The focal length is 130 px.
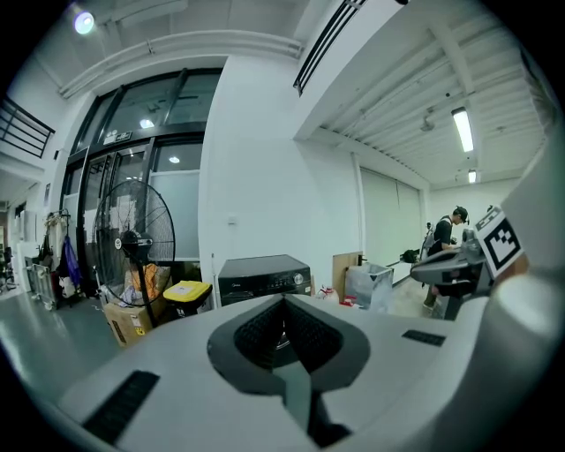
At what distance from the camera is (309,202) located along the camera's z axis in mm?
1708

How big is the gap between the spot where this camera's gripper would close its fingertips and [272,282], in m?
0.722

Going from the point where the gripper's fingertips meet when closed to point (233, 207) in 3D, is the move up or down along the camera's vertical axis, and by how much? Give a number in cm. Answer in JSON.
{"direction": "up", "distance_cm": 27.7}

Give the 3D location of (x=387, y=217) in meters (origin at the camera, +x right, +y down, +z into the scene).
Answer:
(2.322, -0.201, 2.433)

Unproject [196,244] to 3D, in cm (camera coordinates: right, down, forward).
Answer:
(-111.3, 24.3, 162.0)

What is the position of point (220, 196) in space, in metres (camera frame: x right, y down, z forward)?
(-0.662, -0.342, 1.406)

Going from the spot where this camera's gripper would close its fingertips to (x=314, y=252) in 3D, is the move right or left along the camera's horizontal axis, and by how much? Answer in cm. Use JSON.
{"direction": "right", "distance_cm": 45.6}

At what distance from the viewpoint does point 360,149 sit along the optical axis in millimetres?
1967

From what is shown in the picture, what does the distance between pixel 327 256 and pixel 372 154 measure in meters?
2.124

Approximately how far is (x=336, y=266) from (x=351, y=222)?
71.7 cm

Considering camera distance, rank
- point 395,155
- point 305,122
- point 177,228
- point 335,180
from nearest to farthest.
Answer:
1. point 305,122
2. point 177,228
3. point 335,180
4. point 395,155

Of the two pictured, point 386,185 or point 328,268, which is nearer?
point 328,268

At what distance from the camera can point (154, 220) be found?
4.775 ft

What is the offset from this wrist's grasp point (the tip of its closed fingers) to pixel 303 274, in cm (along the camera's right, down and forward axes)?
(14.6, 25.5, 72.8)

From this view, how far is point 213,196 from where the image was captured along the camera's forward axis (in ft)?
4.536

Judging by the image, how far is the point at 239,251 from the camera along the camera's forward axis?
1453mm

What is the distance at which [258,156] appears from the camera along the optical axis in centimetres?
153.0

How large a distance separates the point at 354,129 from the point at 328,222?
60.90 inches

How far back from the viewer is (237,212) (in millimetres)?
1456

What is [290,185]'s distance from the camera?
1640mm

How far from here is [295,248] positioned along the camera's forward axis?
1639 mm

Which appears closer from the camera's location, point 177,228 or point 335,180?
point 177,228

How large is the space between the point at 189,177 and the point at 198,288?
144.9 centimetres

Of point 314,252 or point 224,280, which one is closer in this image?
point 224,280

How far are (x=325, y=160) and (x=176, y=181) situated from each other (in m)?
2.173

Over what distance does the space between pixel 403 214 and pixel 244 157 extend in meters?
3.768

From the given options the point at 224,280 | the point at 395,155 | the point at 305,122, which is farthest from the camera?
the point at 395,155
